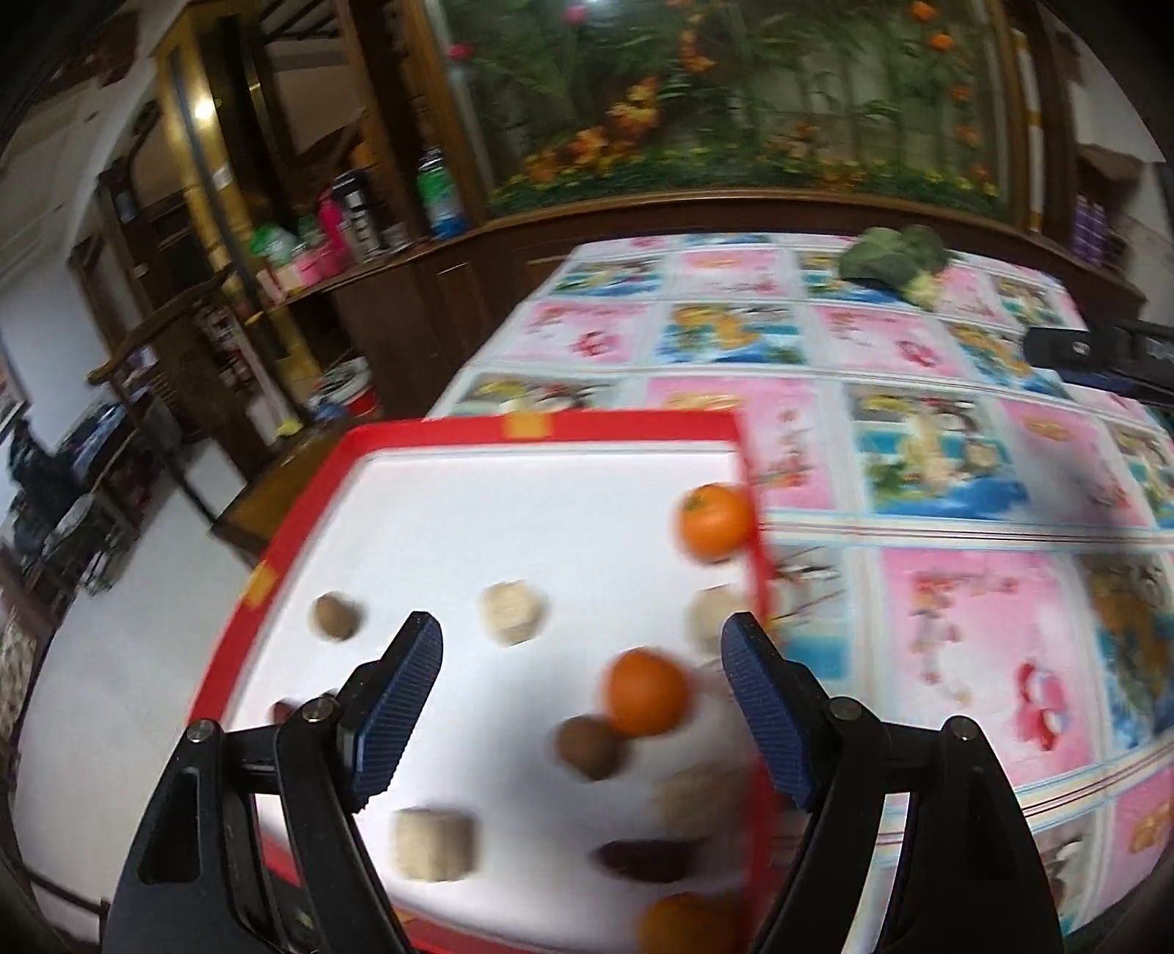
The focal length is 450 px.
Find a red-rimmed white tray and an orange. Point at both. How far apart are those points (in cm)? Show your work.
Red-rimmed white tray: pixel (536, 428), depth ~ 26.8 cm
Orange: pixel (714, 519), depth ~ 18.6 cm
Difference in the image plane ~ 9.7 cm
Depth difference = 26.8 - 18.6 = 8.2 cm
Distance = sqrt(difference in the image plane**2 + depth difference**2) = sqrt(9.7**2 + 8.2**2) = 12.7 cm
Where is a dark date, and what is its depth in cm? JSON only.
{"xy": [646, 859], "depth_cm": 11.0}
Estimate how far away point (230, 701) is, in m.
0.172
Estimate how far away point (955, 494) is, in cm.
19.5
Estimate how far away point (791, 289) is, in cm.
41.3
